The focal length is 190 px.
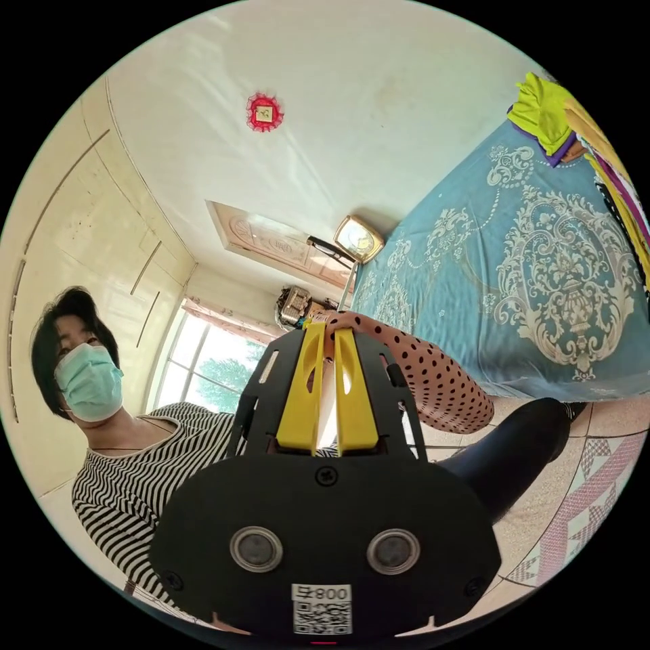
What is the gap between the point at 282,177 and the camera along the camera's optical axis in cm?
134.9

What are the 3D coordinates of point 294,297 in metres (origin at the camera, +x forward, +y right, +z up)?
(3.549, -0.641, 0.624)

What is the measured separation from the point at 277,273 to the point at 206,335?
2573 millimetres

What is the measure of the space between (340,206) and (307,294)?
2.209m

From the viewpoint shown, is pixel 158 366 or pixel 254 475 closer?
pixel 254 475

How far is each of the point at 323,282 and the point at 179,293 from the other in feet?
11.951

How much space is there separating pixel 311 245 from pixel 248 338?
281.4 cm

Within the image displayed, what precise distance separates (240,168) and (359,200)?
1.189 m

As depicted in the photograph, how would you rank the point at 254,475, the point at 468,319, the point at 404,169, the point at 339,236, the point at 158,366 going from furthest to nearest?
the point at 158,366 > the point at 339,236 > the point at 404,169 > the point at 468,319 > the point at 254,475

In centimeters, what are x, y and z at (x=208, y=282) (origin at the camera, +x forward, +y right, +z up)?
(406.4, -295.6, 117.3)

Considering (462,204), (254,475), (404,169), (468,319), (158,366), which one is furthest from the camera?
(158,366)

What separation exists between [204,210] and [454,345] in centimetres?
314.8

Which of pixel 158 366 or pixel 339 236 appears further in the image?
pixel 158 366

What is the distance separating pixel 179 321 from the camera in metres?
4.011

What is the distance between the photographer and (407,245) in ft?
3.870

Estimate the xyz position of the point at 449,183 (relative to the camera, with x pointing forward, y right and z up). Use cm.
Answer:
(80.4, 74.2, 89.1)

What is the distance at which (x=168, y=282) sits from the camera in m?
3.273

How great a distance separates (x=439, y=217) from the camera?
858 mm

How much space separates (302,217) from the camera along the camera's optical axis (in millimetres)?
1825

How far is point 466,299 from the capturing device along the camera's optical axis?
561mm

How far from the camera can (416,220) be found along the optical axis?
3.738 ft

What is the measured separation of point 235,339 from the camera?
4323mm
